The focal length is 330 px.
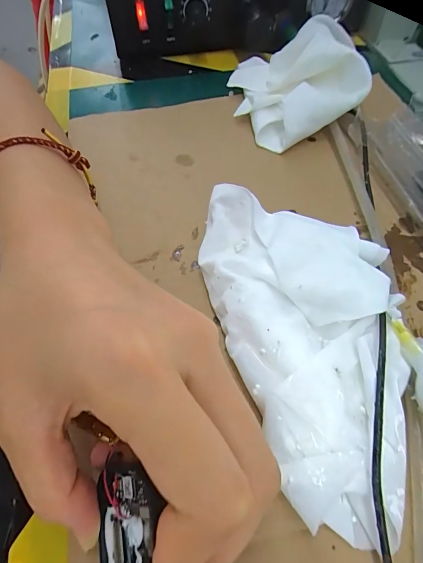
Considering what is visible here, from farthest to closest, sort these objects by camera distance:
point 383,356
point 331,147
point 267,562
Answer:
point 331,147
point 383,356
point 267,562

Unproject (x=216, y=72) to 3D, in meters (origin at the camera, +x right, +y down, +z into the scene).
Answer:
(0.005, -0.194, 0.306)

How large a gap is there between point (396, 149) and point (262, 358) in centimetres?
16.5

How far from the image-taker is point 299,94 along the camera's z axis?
23.7 cm

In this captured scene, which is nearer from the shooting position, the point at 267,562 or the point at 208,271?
the point at 267,562

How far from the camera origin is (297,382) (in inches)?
5.18

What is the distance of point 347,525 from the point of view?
0.395 feet

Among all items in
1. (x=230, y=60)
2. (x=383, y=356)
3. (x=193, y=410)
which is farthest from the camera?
(x=230, y=60)

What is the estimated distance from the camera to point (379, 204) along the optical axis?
0.204 m

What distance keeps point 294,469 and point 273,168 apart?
0.196 m

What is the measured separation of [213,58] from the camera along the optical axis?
0.302 metres

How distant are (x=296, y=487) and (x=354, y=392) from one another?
45 millimetres

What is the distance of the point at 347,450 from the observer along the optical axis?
0.120 metres

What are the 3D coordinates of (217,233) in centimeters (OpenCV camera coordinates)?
(0.3, -2.5, 17.0)

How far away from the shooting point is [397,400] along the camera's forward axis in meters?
0.131

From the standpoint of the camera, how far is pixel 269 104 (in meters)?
0.252

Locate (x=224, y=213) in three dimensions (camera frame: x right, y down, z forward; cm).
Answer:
(0.7, -3.4, 16.7)

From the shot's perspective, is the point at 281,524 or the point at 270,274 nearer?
the point at 281,524

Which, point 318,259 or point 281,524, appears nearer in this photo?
point 281,524

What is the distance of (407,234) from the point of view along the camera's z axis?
19.6 cm

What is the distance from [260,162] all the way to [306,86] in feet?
0.206

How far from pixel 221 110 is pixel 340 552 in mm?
276
